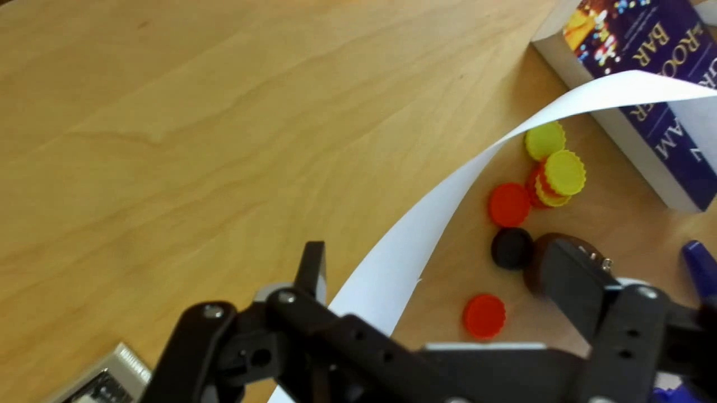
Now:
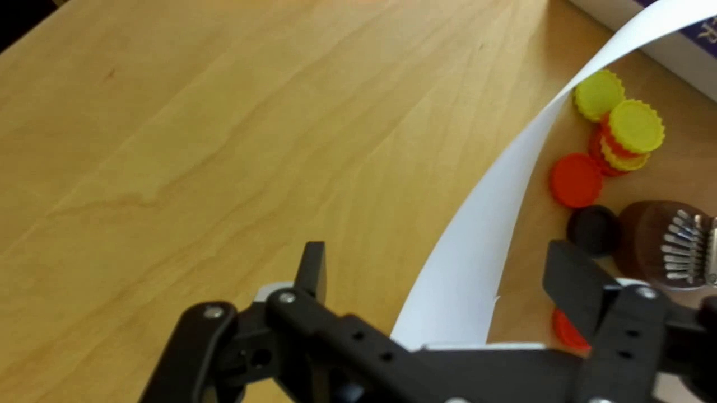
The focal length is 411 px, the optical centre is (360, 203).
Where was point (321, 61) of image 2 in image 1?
[326, 56]
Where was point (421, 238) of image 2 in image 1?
[374, 223]
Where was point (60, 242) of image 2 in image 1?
[72, 159]
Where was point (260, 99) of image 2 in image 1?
[267, 77]
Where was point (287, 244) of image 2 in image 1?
[263, 204]
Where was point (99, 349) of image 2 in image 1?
[88, 256]
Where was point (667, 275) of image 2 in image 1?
hidden
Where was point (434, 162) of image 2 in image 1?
[400, 163]
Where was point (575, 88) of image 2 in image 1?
[527, 129]
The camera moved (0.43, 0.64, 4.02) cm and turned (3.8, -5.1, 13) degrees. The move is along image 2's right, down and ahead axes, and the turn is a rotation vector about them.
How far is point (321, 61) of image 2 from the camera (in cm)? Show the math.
In image 1: (326, 56)
Lens distortion: small
Corrected for the turn = (326, 56) rotated by (-3.8, 5.1, -13) degrees = (334, 94)
Shift in y = 94 - 61 = 33 px
Pixels from centre = 94 - 203 = -109 px
Depth = (focal length * move down - pixels from centre * move ahead) / shift = (411 * 0.64 - (-109) * 4.02) / 33 = (263.04 - (-438.18)) / 33 = 701.22 / 33 = 21.2 cm
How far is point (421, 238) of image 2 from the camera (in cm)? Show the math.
In image 1: (374, 223)
Lens distortion: small
Corrected for the turn = (374, 223) rotated by (-3.8, 5.1, -13) degrees = (418, 243)
Shift in y = 243 - 238 = 5 px, too small to triangulate
Estimated depth ≈ 21.8 cm
